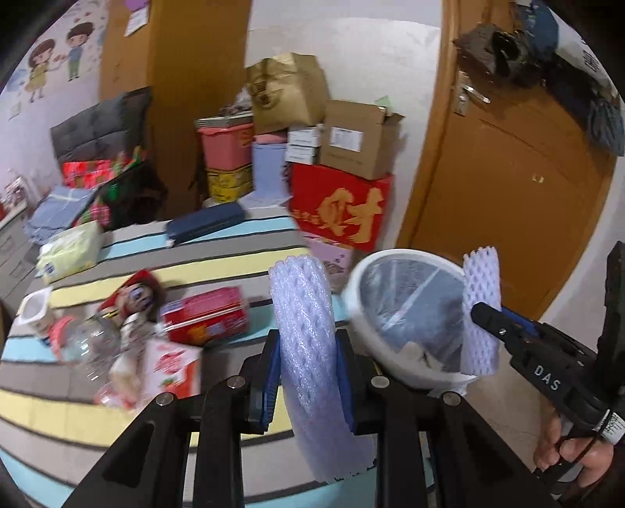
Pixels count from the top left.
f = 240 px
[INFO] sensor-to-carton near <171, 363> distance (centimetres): 16
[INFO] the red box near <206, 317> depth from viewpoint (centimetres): 20
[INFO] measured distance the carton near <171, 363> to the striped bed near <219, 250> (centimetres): 22
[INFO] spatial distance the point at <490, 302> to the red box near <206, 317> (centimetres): 25
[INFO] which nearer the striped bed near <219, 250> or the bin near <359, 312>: bin
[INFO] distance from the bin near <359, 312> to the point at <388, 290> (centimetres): 17
